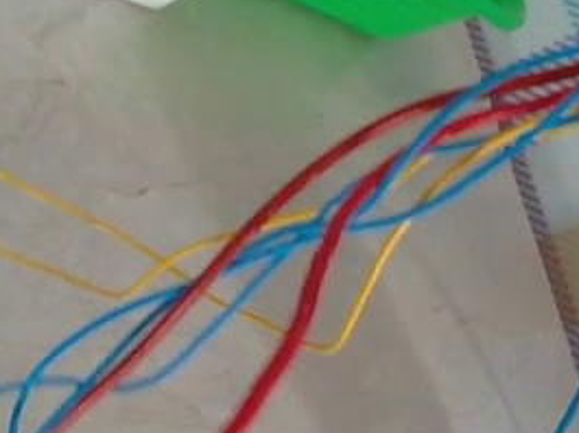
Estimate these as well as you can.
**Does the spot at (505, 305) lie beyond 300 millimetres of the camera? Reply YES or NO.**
YES

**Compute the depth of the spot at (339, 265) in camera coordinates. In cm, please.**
46.7 centimetres

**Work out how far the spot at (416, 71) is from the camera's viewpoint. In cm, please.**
64.3 centimetres

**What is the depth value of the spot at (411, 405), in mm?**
472 millimetres

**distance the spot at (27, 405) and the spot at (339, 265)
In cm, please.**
21.2 centimetres

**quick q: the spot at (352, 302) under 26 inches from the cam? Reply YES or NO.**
YES

